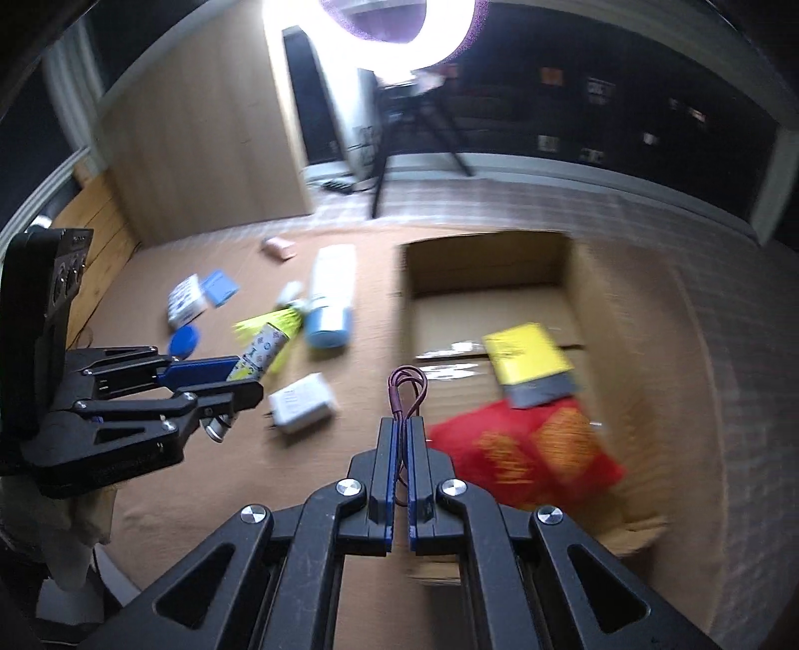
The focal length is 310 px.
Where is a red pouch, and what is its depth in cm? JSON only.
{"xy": [542, 454], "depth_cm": 15.7}
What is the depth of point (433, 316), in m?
0.290
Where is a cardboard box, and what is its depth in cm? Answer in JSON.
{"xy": [467, 287], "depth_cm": 30.1}
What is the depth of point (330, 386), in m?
0.272
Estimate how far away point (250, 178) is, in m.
0.413
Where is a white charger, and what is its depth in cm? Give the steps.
Pixel: (306, 402)
Opposite edges: (292, 383), (310, 425)
Size in the image = √((310 - 292)² + (425 - 383)²) = 46 px
Physical size ≈ 3.8 cm
Depth = focal length × physical size / size in the image = 310 × 3.8 / 46 = 25.6 cm
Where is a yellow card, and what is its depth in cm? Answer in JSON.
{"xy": [523, 353], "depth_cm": 22.8}
